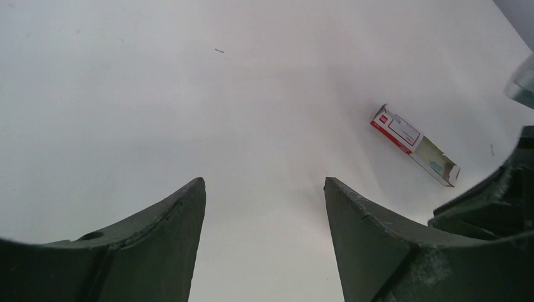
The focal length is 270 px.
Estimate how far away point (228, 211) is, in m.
0.271
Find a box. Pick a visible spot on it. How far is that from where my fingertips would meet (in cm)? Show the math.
Where the fingertips would meet: pixel (265, 184), depth ≈ 14.9 cm
Box: pixel (391, 125), depth ≈ 36.2 cm
Ahead = object depth - fingertip depth = 36.2 - 14.9 = 21.3 cm
Right of the fingertips ≈ 16.6 cm
Down from the fingertips ≈ -5.4 cm
Distance = √(ahead² + right² + down²) = √(21.3² + 16.6² + (-5.4)²) = 27.5 cm
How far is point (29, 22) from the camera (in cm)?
29.5
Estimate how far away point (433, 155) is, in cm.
37.8
